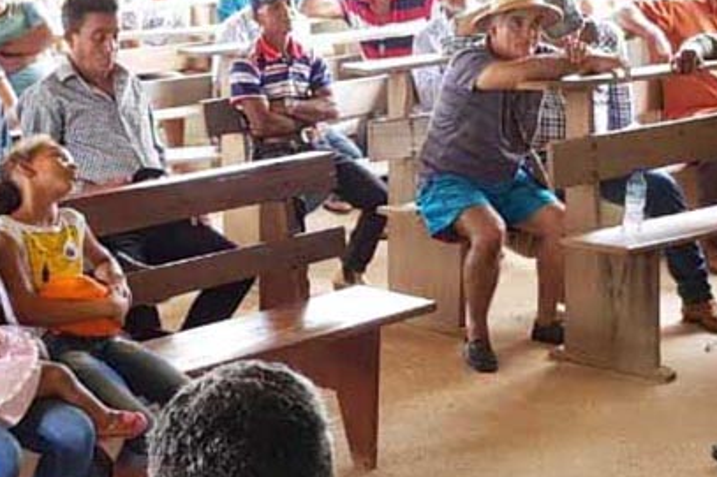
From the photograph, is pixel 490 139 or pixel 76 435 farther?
pixel 490 139

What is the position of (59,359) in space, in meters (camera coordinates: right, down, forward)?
(-0.69, 0.28, 3.88)

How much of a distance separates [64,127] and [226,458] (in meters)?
3.66

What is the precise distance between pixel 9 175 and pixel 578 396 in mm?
2108

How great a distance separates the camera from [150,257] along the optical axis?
5232mm

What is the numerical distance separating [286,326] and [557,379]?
4.37 ft

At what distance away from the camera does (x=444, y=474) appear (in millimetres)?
4571

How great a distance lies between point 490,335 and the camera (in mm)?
5975

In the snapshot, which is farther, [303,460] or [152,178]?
[152,178]

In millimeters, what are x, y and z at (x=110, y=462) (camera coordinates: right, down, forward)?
(-578, 520, 3903)

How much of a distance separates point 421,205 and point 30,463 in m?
1.79

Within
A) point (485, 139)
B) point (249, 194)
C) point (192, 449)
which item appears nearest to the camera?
point (192, 449)

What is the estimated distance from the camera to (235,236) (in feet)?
23.4

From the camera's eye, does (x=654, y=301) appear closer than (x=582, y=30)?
Yes

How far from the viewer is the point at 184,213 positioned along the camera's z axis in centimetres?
462

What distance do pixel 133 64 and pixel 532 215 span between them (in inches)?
104

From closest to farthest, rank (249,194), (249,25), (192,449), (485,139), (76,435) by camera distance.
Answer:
(192,449) < (76,435) < (249,194) < (485,139) < (249,25)

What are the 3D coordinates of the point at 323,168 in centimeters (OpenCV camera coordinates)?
(-11, -21, 506)

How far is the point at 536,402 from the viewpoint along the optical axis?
5.23m

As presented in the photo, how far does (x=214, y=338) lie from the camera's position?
4390mm

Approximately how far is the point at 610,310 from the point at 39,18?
2565 mm

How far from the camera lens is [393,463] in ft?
15.3

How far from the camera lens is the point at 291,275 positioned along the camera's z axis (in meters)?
4.92
